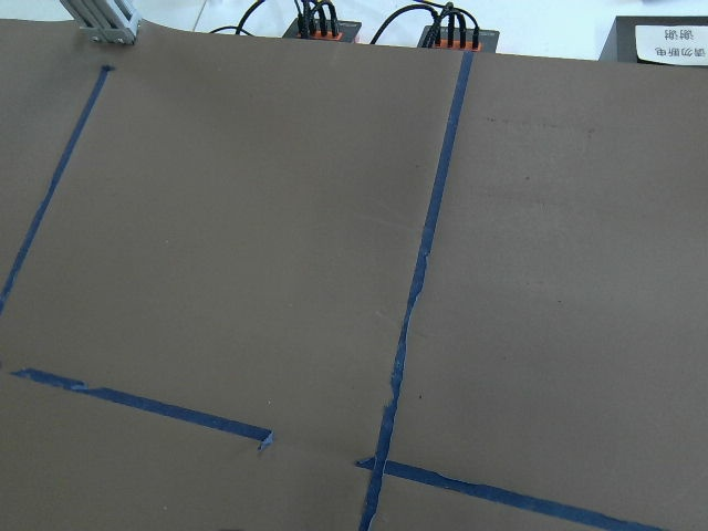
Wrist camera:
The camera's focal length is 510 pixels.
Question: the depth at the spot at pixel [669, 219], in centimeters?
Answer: 42.8 cm

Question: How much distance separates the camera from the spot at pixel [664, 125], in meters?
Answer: 0.458 m

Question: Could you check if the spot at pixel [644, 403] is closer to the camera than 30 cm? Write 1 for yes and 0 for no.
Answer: 0

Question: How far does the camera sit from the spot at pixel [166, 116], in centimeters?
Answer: 54.9 cm

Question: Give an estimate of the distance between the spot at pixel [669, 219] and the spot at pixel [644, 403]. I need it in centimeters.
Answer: 15.6 cm

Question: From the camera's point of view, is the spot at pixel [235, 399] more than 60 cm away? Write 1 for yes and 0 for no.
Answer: 0

